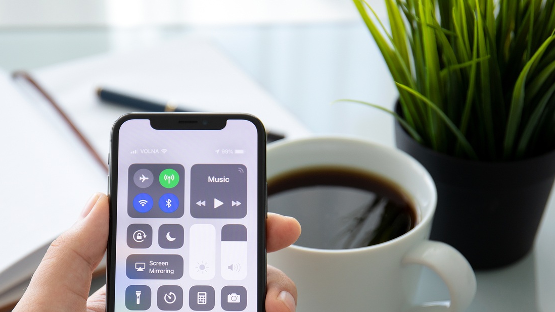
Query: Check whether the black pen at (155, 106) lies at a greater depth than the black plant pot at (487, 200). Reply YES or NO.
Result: YES
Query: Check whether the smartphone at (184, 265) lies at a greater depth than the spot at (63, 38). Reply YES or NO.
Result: NO
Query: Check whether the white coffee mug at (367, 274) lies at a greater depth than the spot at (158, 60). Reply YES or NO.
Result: NO
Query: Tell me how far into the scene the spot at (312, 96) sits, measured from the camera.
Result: Approximately 70.6 cm.
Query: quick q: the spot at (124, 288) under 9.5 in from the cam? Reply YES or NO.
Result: NO
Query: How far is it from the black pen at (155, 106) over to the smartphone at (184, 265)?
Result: Somewhere around 21.9 cm.
